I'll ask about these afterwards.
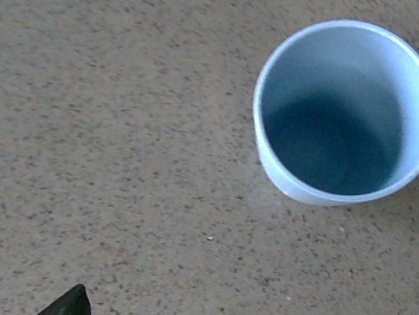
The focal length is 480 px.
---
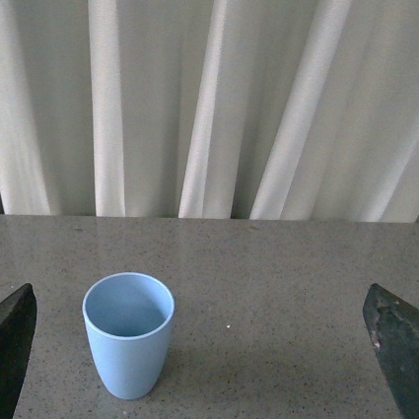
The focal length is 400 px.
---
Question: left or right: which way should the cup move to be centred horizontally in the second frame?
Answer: right

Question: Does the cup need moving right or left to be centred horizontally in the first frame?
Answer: left

